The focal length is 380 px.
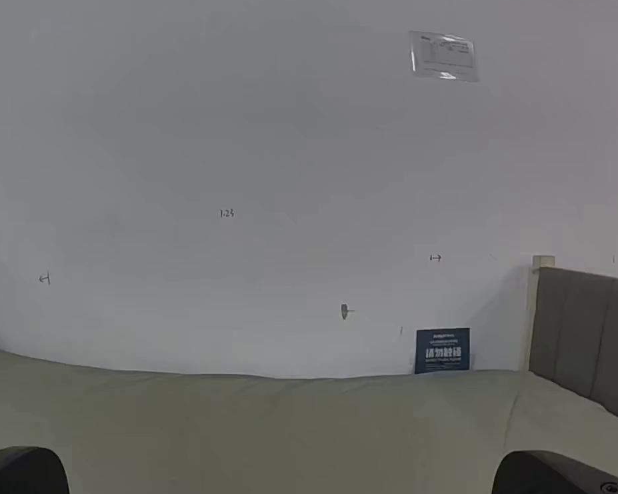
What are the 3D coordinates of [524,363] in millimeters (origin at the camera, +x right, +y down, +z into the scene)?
(696, 360, 1056)

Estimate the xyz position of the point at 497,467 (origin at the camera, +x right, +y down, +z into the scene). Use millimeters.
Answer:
(331, 371, 530)

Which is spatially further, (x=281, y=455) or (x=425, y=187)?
(x=425, y=187)

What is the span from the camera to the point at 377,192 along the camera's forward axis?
1089mm

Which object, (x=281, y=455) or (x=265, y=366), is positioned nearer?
(x=281, y=455)

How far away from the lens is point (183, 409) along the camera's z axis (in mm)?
781

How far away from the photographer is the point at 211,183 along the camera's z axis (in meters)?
1.07

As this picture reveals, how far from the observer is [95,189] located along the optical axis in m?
1.06

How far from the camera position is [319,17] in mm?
1068

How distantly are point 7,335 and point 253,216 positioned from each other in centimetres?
101.6

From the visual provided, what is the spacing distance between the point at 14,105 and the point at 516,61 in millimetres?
1780

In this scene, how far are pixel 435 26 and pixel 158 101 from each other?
3.022ft

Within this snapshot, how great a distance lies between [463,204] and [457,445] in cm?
71.8

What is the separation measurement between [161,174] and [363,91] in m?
0.66

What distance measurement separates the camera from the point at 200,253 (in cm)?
107.8

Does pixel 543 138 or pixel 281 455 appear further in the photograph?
pixel 543 138

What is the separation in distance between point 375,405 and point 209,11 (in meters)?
1.25

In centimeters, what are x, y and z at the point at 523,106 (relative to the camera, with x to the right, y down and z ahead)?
(71.7, -47.4, 109.2)

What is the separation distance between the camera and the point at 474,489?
0.48 metres

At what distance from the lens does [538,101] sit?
1093 millimetres

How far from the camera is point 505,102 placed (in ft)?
3.58
